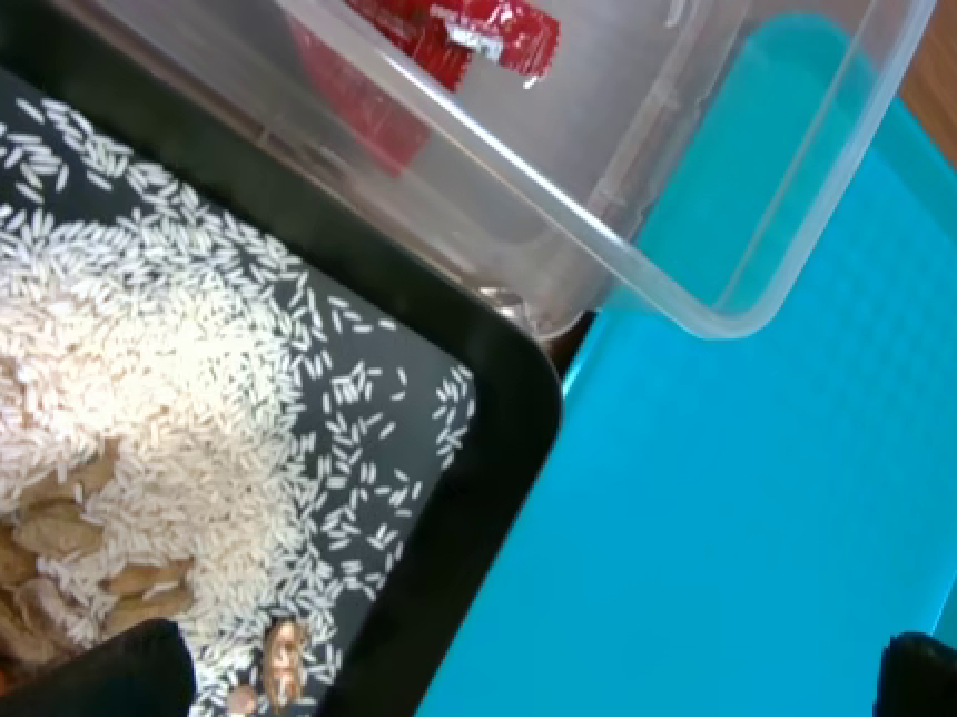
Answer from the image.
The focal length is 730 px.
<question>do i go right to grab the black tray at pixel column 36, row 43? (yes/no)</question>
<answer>No.</answer>
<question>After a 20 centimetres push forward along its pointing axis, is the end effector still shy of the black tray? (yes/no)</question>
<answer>No.</answer>
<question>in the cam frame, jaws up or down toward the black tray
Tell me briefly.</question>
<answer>Shift up.</answer>
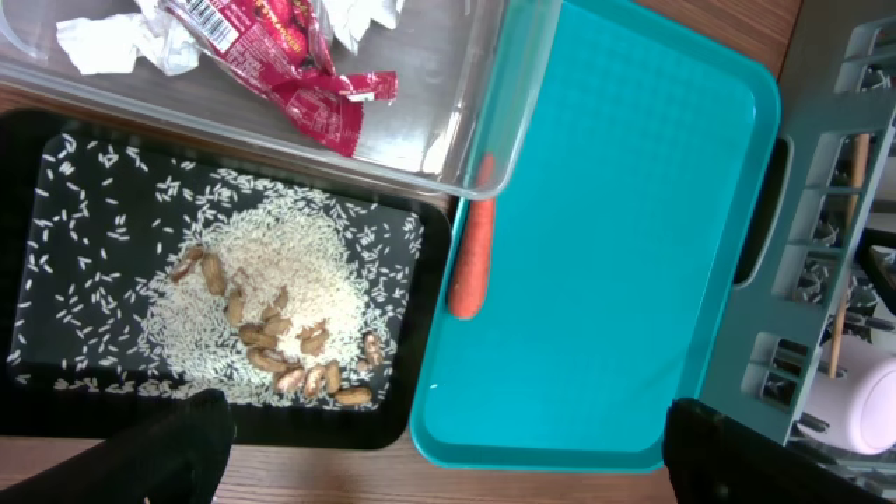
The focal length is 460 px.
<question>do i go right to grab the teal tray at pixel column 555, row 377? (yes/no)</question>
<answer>Yes.</answer>
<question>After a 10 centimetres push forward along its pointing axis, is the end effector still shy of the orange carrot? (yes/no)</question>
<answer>Yes.</answer>
